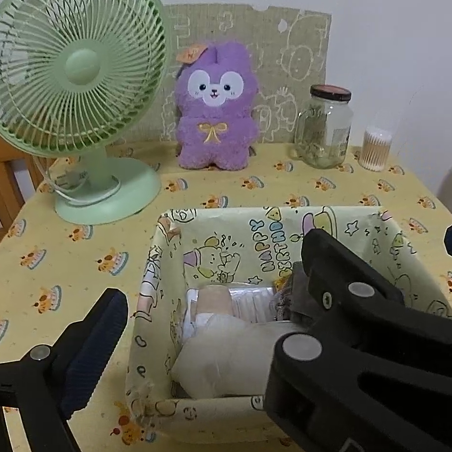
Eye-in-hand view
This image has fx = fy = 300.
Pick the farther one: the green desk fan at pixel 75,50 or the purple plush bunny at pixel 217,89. The purple plush bunny.
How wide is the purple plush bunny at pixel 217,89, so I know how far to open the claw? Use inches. 4.9 in.
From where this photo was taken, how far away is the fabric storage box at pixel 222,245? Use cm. 24.2 cm.
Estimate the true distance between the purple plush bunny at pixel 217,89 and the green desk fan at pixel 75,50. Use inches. 10.4 in.
